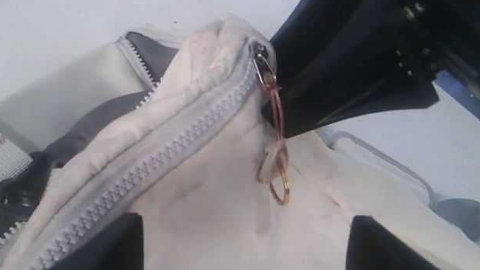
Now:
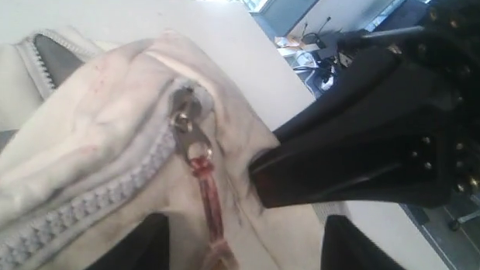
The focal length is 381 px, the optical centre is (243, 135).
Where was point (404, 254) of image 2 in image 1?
[466, 146]
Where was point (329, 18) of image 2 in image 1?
out of view
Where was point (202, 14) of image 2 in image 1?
out of view
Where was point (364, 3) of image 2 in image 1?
out of view
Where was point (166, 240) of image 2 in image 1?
on the gripper
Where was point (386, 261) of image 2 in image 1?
on the gripper
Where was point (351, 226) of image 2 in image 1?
on the gripper
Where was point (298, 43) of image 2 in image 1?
out of view
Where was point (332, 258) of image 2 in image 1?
on the gripper
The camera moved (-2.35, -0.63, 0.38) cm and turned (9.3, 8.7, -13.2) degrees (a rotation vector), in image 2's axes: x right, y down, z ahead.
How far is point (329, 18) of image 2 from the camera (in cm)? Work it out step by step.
In image 1: out of view, so can't triangulate
Depth by eye ≈ 192.8 cm
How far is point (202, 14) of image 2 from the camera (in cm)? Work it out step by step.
In image 1: out of view, so can't triangulate
Depth by eye ≈ 53.3 cm
